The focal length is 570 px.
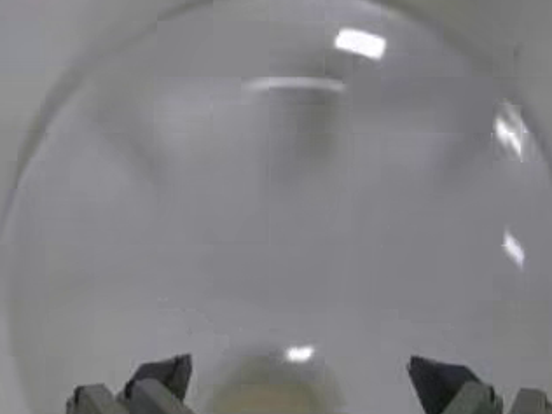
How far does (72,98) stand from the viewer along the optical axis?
0.298m

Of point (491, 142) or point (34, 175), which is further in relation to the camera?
point (491, 142)

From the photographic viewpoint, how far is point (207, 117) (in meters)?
0.321

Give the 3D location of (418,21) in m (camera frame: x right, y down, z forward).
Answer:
(0.084, -0.110, 0.344)

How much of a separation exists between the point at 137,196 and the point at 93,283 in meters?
0.054

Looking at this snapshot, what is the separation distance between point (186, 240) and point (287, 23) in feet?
0.433

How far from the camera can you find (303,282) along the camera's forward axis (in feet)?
1.100

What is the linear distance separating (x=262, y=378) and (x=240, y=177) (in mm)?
118

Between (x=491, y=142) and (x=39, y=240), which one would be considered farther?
(x=491, y=142)

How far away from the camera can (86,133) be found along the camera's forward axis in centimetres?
30.4

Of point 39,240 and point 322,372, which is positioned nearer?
point 39,240

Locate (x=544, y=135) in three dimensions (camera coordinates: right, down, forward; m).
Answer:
(0.166, -0.044, 0.355)

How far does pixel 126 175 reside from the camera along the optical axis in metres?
0.315

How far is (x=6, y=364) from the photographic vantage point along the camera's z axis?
0.316 meters

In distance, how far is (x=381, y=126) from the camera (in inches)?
13.23

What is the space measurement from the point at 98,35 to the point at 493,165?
23.9 centimetres

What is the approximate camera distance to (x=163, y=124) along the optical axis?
316 millimetres
